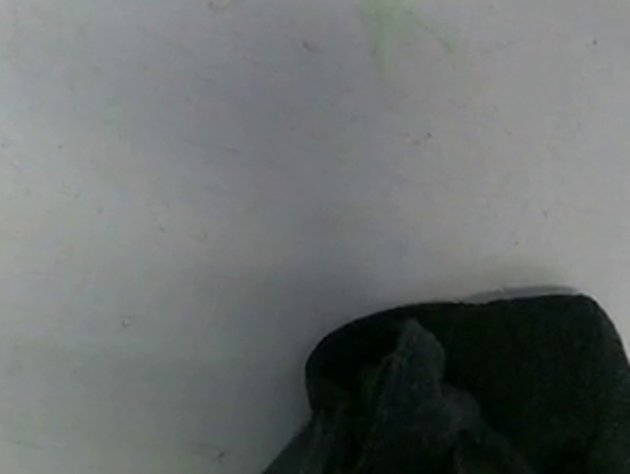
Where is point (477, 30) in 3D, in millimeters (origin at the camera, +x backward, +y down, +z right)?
(-148, -37, 29)

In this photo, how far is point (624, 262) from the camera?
17.2 cm

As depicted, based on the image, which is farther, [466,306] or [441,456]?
[466,306]

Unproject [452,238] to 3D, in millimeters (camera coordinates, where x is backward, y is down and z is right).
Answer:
(-159, 0, 27)

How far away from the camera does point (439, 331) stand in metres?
0.159

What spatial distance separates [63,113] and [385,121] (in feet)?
0.173

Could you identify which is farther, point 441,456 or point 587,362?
point 587,362

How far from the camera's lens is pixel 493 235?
0.161m

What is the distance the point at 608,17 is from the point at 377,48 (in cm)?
4.6

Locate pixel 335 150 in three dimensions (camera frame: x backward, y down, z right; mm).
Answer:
(-148, -15, 4)

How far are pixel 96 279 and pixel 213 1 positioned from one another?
0.049 metres

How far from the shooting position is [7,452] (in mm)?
147

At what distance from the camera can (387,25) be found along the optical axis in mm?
144

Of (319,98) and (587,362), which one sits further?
(587,362)

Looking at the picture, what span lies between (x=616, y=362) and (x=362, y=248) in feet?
0.214

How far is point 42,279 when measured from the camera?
14.1 cm

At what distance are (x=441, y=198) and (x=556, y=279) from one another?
0.034 meters

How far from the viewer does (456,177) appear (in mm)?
155

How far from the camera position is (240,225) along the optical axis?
147mm

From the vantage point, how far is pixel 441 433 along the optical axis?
13.5cm

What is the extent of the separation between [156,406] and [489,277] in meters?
0.069
